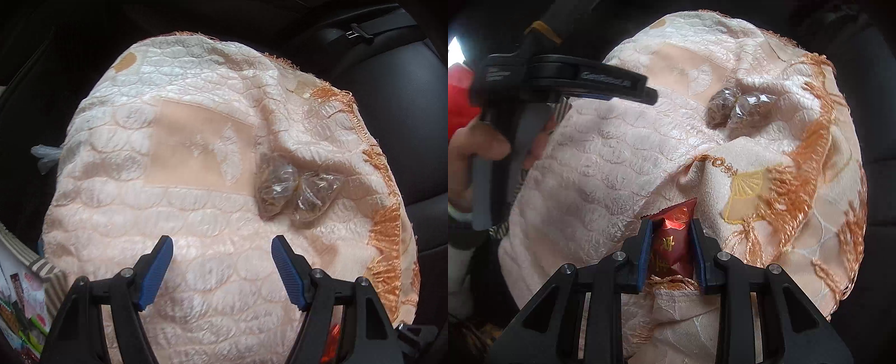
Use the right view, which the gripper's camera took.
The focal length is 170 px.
Query: Can you tell how far the peach quilted cloth located at (616,174) is from the camera (inches)? Answer in JSON.
Result: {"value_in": 7.6}
Query: So is the candy packet located at (671,241) further from the camera than 8 inches, would you say? Answer in JSON.
Result: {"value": false}
Query: What depth does the camera see the spot at (689,321) at (inches)? Answer in JSON.
Result: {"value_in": 3.0}
